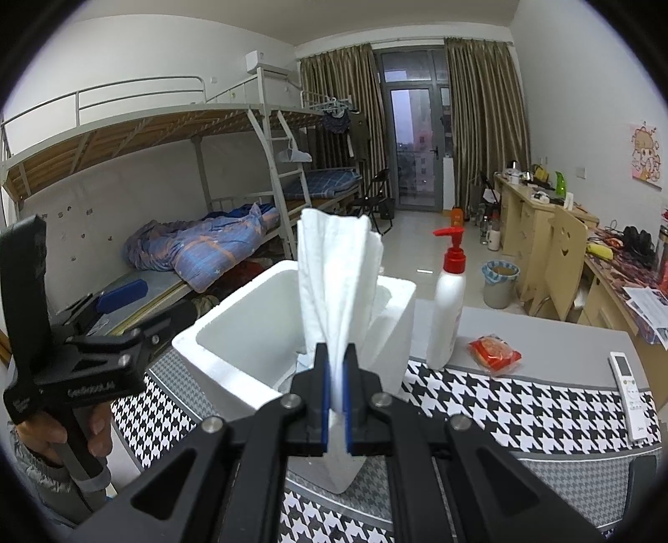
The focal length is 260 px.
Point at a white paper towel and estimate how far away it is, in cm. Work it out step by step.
Pixel: (339, 253)
Edge pixels: (301, 311), (371, 310)
Span in pixels = √((371 - 301)² + (311 - 310)²) = 70 px
Physical span ≈ 3.5 cm
Depth = focal length · physical span / span in pixels = 260 · 3.5 / 70 = 13.0 cm
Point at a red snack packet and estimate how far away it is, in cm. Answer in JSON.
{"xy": [492, 353], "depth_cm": 30.2}
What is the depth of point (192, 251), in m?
1.246
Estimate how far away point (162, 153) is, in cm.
170.5
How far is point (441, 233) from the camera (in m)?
0.253
